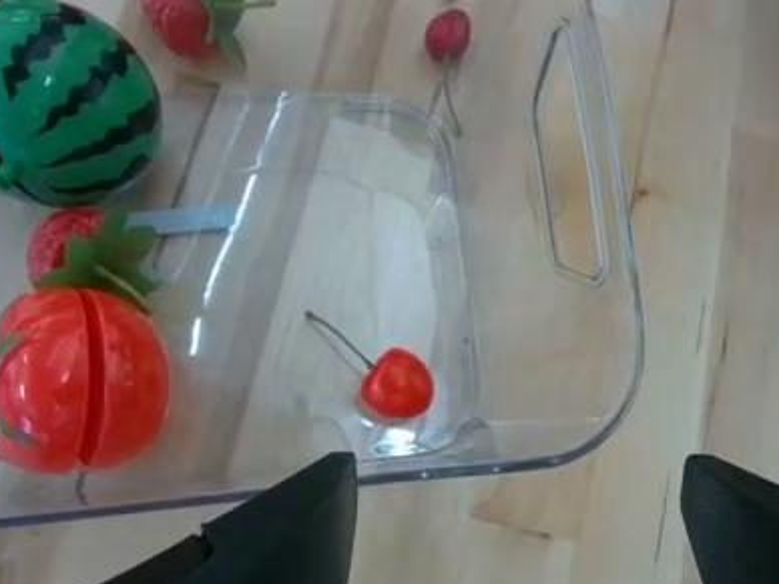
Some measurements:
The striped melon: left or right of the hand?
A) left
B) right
A

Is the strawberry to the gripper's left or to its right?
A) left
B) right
A

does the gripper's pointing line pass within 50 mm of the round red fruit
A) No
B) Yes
A

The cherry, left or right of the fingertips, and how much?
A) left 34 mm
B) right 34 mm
A

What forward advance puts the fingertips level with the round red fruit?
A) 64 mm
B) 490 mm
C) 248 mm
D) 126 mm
A

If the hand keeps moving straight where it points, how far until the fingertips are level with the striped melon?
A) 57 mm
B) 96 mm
B

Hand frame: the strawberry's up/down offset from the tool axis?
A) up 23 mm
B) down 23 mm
A

